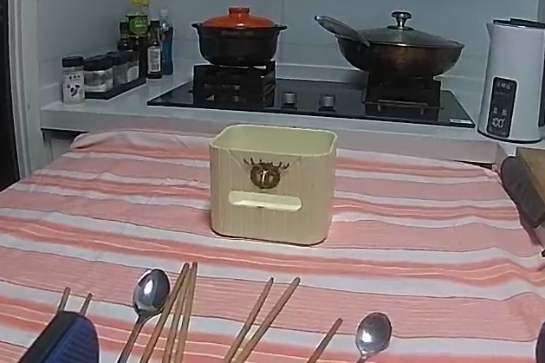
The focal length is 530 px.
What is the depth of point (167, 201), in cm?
81.5
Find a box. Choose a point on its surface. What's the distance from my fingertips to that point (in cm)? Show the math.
Where the fingertips would meet: at (319, 303), depth ≈ 12.9 cm
Box: at (269, 177), depth ≈ 68.8 cm
Ahead = object depth − fingertip depth = 68.8 − 12.9 = 55.9 cm
Right of the fingertips ≈ -6.1 cm
Down from the fingertips ≈ -1.0 cm
Total distance = √(ahead² + right² + down²) = √(55.9² + (-6.1)² + (-1.0)²) = 56.2 cm
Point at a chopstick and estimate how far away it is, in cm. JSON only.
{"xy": [312, 360], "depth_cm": 47.7}
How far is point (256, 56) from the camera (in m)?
1.350
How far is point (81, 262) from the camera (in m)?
0.614
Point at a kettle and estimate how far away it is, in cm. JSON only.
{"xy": [519, 99], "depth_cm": 101.1}
